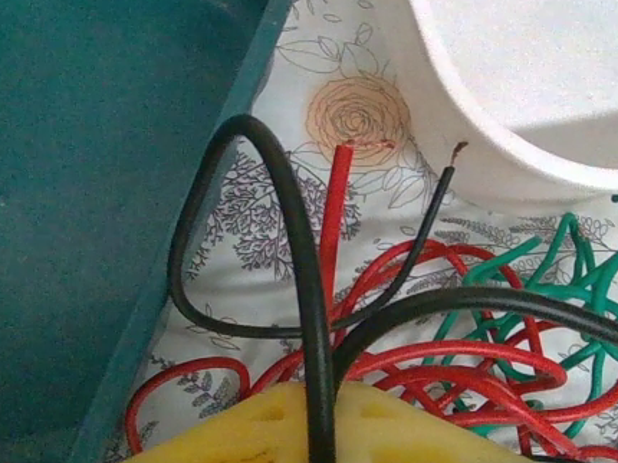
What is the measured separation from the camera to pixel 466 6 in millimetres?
227

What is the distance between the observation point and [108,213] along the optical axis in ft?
0.638

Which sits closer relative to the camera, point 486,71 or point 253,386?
point 253,386

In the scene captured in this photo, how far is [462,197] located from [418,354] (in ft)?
0.265

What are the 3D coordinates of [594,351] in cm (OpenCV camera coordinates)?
(9.5, 4.0, 18.5)

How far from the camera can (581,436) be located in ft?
0.604

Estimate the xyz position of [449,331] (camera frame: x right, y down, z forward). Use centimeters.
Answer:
(4.7, 3.4, 18.9)

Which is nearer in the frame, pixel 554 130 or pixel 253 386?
pixel 253 386

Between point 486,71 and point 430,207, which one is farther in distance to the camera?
point 486,71

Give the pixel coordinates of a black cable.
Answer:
(303,281)

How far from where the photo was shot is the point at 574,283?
18.2cm

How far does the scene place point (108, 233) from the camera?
19.3cm

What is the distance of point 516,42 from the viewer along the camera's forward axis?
22.3cm

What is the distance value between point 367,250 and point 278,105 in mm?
65

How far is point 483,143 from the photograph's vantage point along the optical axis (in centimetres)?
14.2

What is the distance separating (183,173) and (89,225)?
36mm

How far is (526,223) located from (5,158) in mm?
190

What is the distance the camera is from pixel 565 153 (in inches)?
8.32
